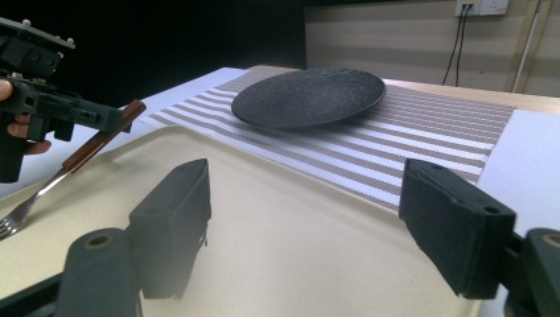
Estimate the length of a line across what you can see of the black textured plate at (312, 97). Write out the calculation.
True span: about 20.1 cm
Edge pixels: (231, 107), (384, 88)
Apparent span = sqrt((384 - 231)^2 + (107 - 88)^2) = 154 px
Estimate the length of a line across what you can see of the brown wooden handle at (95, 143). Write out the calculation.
True span: about 9.9 cm
Edge pixels: (66, 169), (142, 103)
Apparent span = sqrt((142 - 66)^2 + (169 - 103)^2) = 101 px
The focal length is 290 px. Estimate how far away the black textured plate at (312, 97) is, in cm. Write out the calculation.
Distance from the camera = focal length * true span / apparent span = 290 * 20.1 / 154 = 37.9 cm
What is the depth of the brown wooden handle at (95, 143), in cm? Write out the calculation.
Distance from the camera = focal length * true span / apparent span = 290 * 9.9 / 101 = 28.4 cm
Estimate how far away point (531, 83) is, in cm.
117.6
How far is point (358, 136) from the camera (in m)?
0.316
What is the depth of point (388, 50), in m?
1.434
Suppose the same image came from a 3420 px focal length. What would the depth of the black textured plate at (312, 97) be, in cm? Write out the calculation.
Distance from the camera = focal length * true span / apparent span = 3420 * 20.1 / 154 = 446.4 cm
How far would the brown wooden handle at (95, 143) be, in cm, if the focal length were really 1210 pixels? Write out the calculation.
Distance from the camera = focal length * true span / apparent span = 1210 * 9.9 / 101 = 118.6 cm
